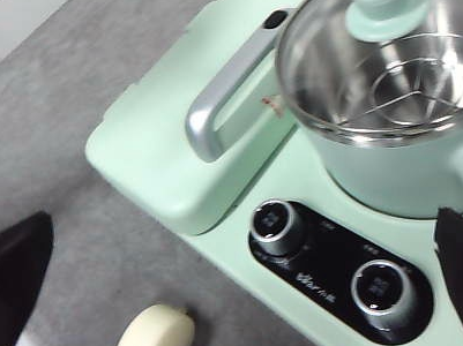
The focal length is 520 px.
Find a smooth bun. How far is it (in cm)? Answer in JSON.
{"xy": [154, 344], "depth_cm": 36.8}
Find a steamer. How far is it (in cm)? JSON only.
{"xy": [419, 87], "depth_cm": 35.3}
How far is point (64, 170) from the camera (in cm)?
60.7
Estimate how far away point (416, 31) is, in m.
0.332
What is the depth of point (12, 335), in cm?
10.6
